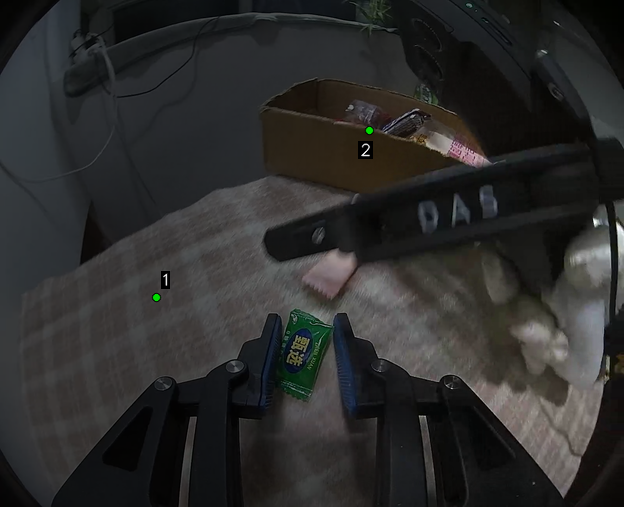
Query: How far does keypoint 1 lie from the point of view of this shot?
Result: Approx. 12.7 cm.
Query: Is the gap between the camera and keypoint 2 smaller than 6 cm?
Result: No.
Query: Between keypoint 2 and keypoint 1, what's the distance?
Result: Approx. 17.6 cm.
